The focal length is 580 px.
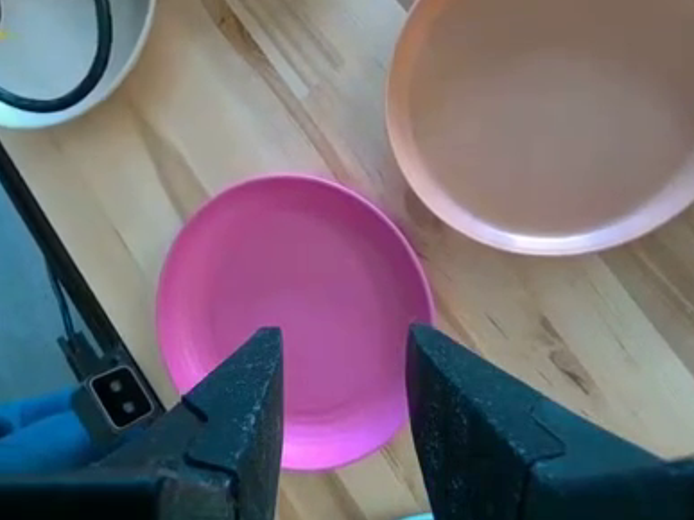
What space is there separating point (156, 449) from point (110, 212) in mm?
421

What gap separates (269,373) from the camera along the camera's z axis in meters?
0.082

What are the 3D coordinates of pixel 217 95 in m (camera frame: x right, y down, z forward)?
(-0.093, -0.118, 0.408)

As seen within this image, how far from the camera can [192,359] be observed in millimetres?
417

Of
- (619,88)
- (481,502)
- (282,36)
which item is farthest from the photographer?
(282,36)

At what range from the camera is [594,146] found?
34.5 centimetres

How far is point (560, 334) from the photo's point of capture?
360 millimetres

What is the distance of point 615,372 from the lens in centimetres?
35.4

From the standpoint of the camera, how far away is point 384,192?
1.253ft

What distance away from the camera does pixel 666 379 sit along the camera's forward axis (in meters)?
0.347

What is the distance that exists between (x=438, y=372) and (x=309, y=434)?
0.331 metres

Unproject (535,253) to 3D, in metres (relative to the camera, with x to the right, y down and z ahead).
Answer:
(0.107, -0.004, 0.346)

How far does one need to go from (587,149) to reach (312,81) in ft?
0.573

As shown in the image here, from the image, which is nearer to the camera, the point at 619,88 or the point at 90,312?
the point at 619,88

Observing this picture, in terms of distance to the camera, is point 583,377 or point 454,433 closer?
point 454,433

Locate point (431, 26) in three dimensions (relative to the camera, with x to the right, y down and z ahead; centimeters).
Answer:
(5.0, -14.2, 35.7)

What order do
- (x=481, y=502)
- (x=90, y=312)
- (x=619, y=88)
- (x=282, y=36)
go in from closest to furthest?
1. (x=481, y=502)
2. (x=619, y=88)
3. (x=282, y=36)
4. (x=90, y=312)

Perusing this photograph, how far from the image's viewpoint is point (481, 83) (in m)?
0.358

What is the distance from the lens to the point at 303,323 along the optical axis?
40.3 cm

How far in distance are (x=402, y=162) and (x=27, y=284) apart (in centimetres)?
144.6

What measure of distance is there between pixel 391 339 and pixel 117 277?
0.730ft

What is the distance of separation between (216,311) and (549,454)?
14.76 inches

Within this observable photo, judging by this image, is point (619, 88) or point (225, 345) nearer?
point (619, 88)
